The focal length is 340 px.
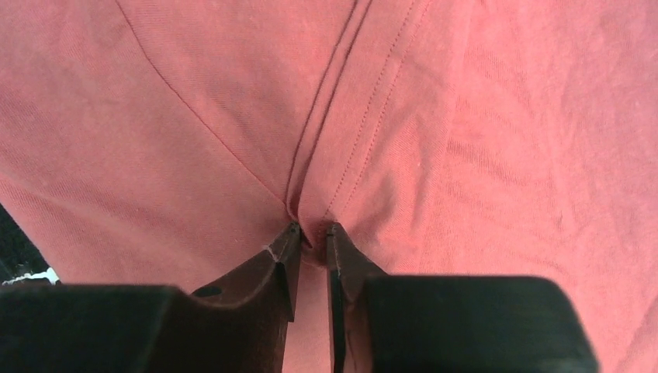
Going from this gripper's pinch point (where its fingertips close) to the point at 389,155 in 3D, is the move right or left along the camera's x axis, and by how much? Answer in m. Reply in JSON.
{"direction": "right", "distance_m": 0.034}

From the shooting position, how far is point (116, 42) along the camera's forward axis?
13.1cm

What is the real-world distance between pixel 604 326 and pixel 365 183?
0.157 metres

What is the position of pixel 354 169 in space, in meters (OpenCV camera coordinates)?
(0.011, -0.009, 0.145)

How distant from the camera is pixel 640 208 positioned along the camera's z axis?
165 mm

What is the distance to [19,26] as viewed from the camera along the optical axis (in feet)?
0.410

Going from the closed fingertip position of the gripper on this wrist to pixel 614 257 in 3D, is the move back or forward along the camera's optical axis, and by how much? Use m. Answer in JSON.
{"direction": "forward", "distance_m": 0.021}

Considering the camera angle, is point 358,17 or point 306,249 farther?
point 306,249

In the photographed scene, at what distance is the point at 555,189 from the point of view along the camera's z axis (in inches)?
6.28

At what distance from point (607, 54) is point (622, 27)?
0.012 metres

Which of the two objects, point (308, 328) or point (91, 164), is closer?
point (91, 164)

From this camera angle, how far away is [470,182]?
15.5cm

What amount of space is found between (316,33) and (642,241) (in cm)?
19.1

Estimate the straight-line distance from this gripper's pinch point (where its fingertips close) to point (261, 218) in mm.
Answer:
23

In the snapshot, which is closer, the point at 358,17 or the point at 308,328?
the point at 358,17

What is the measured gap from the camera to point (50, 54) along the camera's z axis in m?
0.128

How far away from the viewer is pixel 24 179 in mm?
138

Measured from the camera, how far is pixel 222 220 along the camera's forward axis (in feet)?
0.489

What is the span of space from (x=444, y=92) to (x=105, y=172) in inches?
5.77

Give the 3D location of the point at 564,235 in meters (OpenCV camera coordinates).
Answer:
(0.117, 0.022, 0.166)

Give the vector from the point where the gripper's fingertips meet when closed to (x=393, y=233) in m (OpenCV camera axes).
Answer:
(0.037, 0.002, 0.005)

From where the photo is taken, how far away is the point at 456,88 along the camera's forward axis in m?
0.141

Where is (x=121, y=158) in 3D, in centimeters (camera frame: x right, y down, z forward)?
(-8.7, -1.3, 14.0)

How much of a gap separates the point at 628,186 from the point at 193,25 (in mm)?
212

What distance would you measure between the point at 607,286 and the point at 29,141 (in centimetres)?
28.0
